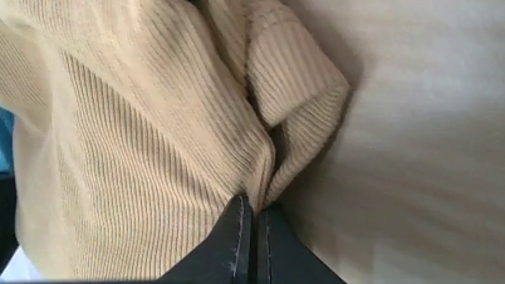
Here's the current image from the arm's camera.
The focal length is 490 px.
In the direction the gripper is pointing, how far off is the ribbed cloth at (167, 91)? Answer in a sentence.
For the fingertips to be even with the ribbed cloth at (167, 91), the arm must advance 0.010 m.
Please report the left/right offset of the ribbed cloth at (167, 91) from the gripper. Answer in a sentence.
The lateral shift required before the jaws line up with the ribbed cloth at (167, 91) is 0.022 m to the left.
